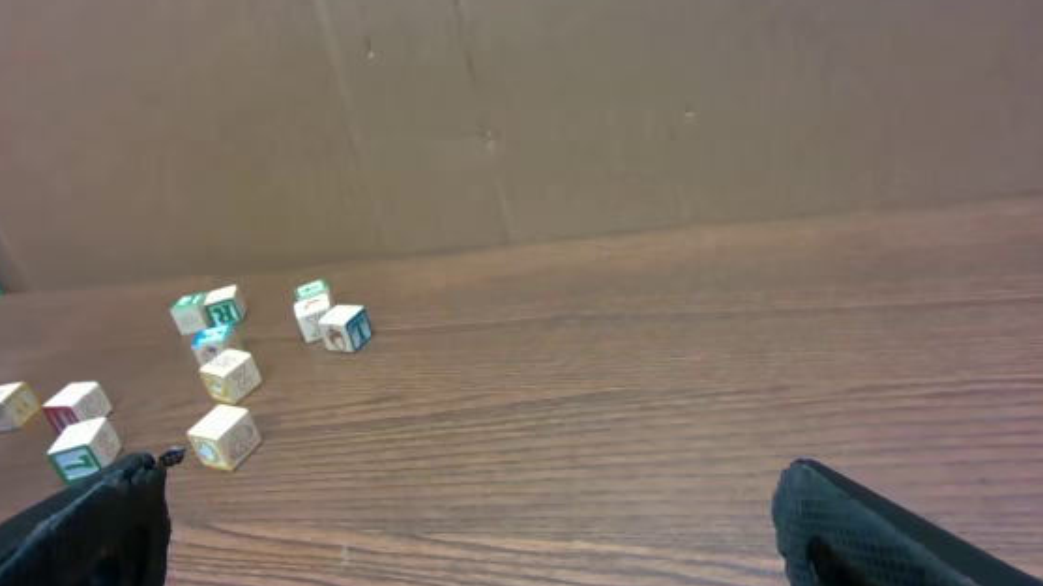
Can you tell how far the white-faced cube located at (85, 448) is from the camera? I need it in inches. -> Roughly 16.6 inches.
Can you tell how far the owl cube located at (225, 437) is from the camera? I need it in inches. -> Roughly 15.8 inches.
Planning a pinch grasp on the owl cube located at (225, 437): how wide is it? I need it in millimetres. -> Roughly 45 millimetres.
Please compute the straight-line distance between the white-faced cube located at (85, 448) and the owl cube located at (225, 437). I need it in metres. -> Roughly 0.111 metres.
